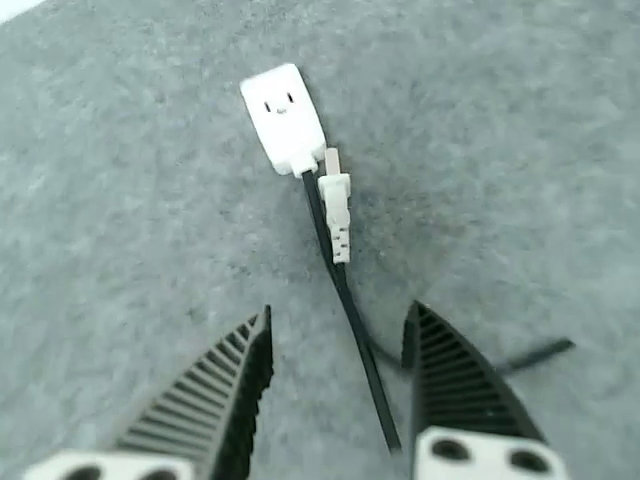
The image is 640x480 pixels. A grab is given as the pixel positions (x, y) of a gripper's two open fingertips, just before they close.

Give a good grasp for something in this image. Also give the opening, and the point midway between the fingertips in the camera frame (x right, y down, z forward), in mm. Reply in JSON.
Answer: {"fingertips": [[243, 183], [367, 152]], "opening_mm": 64, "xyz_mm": [-7, -37, 228]}

